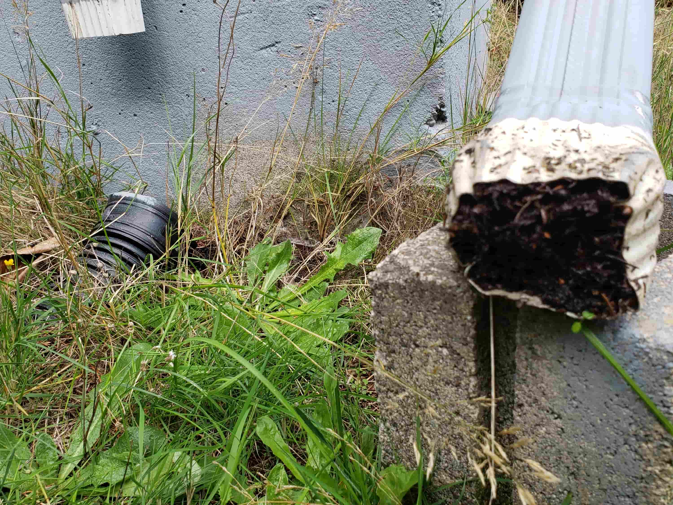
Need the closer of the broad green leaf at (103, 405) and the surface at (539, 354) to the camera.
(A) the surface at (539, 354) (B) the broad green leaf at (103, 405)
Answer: (A)
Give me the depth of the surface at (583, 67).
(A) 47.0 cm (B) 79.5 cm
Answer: (A)
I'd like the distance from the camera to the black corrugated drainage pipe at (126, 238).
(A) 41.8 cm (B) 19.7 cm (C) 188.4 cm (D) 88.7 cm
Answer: (D)
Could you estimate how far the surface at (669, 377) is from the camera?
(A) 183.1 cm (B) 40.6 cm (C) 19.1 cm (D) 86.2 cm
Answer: (B)
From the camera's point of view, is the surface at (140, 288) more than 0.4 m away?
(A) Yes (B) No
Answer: (A)
